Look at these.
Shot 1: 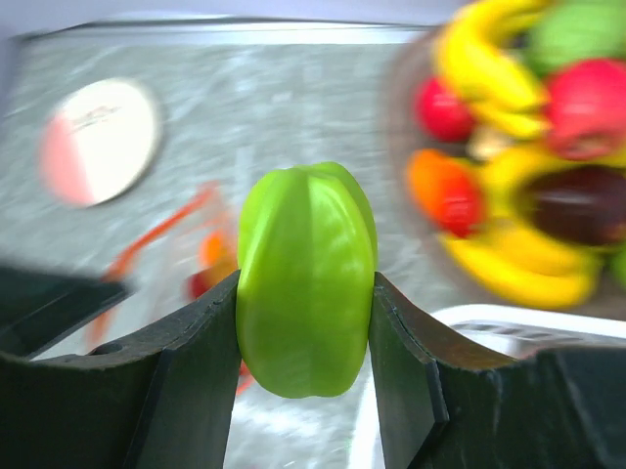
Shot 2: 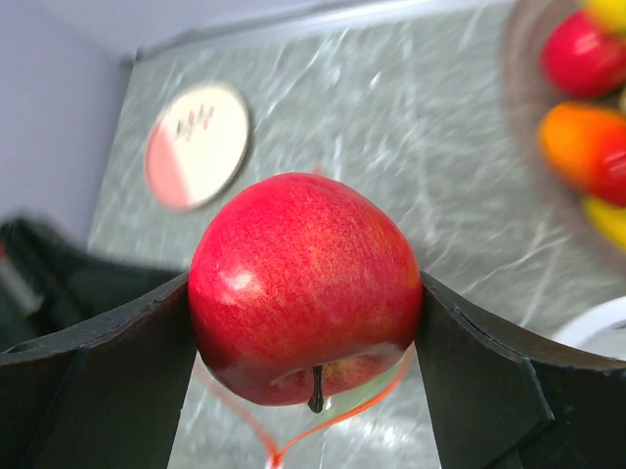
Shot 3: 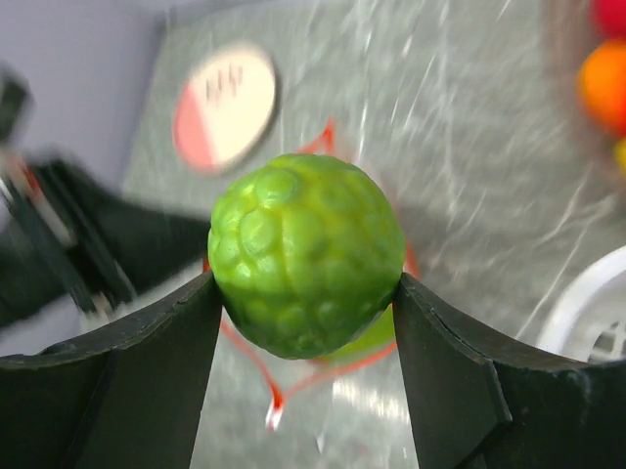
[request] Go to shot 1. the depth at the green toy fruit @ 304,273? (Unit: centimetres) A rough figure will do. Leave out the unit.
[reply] 13
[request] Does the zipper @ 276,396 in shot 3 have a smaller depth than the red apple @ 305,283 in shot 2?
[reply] Nope.
